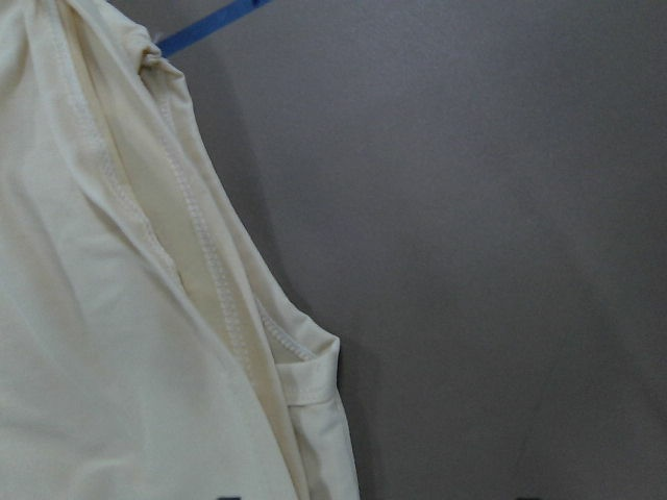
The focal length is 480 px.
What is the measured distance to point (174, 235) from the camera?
8.99 inches

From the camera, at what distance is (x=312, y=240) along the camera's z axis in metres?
0.22

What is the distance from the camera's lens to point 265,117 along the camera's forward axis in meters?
0.23

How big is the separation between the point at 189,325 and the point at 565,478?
0.551 ft

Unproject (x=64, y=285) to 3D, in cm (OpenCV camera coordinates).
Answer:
(-12.8, 1.8, 22.8)

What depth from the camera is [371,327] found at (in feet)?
0.69

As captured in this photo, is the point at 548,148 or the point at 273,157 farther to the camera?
the point at 273,157

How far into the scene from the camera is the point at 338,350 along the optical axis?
0.21 metres

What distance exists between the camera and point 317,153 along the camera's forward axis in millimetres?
226

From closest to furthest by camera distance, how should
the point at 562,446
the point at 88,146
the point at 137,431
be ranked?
the point at 562,446 → the point at 137,431 → the point at 88,146

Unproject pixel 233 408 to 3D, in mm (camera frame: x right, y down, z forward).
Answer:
(-43, 69, 208)

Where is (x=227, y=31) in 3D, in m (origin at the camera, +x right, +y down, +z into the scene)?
(-0.054, -0.109, 0.243)

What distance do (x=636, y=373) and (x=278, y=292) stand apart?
0.15m

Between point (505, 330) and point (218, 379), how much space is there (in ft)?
0.41

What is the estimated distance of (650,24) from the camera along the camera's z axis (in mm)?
204

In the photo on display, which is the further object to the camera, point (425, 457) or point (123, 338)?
point (123, 338)

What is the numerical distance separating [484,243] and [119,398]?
0.578 feet

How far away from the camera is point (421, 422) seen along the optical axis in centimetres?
20.0

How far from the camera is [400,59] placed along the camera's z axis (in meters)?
0.22

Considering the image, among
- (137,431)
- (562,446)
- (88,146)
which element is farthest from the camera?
(88,146)

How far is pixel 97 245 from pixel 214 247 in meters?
0.06

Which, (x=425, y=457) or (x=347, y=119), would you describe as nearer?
(x=425, y=457)

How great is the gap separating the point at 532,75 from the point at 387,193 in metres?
0.08
